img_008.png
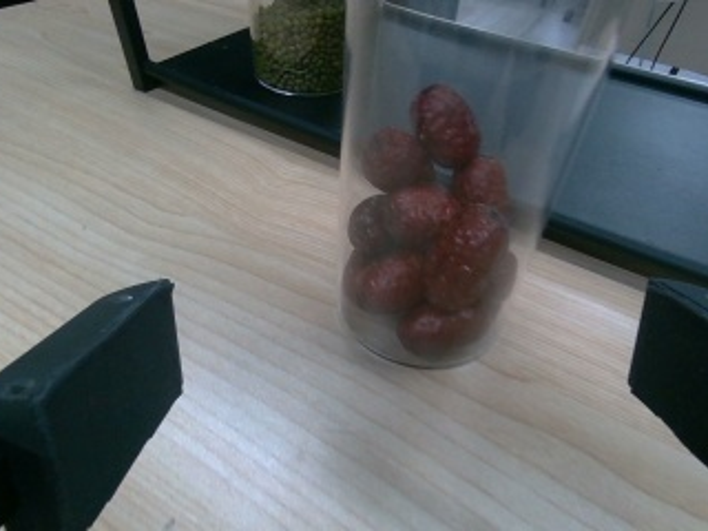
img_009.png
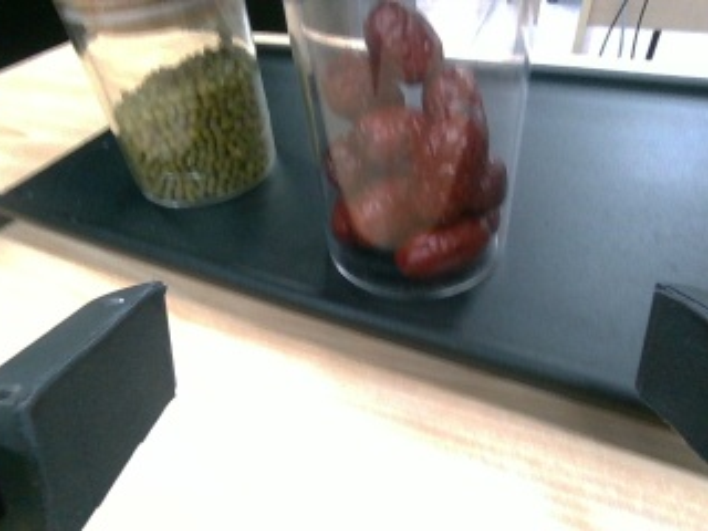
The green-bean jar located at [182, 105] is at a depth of 176 mm.
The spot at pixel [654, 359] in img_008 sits 84 mm from the camera.
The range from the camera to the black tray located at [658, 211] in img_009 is 173 mm.
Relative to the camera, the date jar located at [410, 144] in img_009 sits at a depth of 123 mm.
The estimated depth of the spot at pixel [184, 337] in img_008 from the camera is 167 mm.
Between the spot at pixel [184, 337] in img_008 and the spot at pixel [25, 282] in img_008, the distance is 69 mm.
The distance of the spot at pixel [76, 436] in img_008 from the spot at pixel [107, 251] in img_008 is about 152 mm.
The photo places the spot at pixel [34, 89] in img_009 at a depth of 356 mm.
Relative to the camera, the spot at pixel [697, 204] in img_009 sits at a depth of 173 mm.
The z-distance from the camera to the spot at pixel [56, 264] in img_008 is 189 mm.
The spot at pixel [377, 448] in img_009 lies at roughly 128 mm from the camera.
